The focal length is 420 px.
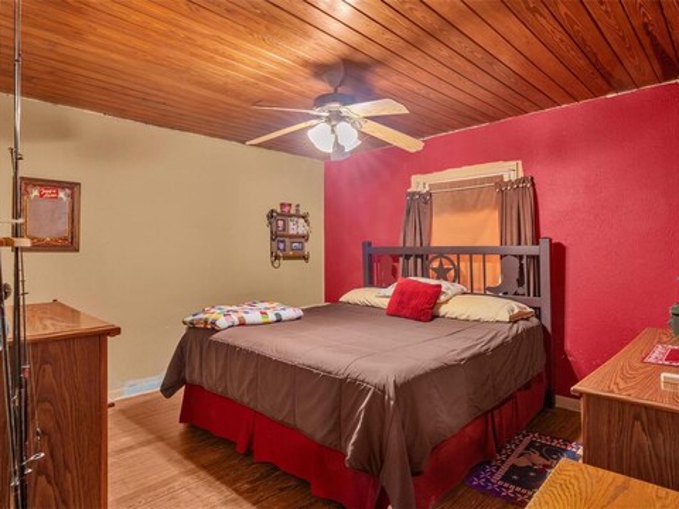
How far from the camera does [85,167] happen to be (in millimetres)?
3358

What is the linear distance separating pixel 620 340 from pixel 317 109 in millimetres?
2524

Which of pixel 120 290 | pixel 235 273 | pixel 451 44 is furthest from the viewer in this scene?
pixel 235 273

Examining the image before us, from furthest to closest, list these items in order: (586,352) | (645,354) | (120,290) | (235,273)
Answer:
(235,273), (120,290), (586,352), (645,354)

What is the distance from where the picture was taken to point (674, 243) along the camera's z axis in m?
2.56

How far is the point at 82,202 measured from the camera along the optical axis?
334 cm

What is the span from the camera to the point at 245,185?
427 cm

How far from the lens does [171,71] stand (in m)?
2.59

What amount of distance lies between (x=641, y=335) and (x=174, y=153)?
12.1ft

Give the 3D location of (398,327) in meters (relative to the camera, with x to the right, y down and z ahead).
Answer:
(0.40, 0.48, 2.79)

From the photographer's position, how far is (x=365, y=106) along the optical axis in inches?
91.6

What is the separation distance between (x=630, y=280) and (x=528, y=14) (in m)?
1.90

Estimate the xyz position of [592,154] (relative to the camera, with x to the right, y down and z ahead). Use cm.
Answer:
(181, -71, 291)

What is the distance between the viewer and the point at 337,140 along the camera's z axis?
2619mm

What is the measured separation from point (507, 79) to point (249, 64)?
1.56 m

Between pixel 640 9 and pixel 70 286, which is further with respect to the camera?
pixel 70 286

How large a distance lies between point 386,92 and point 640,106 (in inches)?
66.4

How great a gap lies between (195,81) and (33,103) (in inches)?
50.6

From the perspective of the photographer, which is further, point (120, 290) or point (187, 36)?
point (120, 290)

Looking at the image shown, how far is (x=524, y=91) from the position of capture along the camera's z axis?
276cm

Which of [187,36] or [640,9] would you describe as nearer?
[640,9]

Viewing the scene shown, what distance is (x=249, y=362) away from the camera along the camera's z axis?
2346mm

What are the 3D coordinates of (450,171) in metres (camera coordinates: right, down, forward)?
(1.01, -0.74, 3.76)
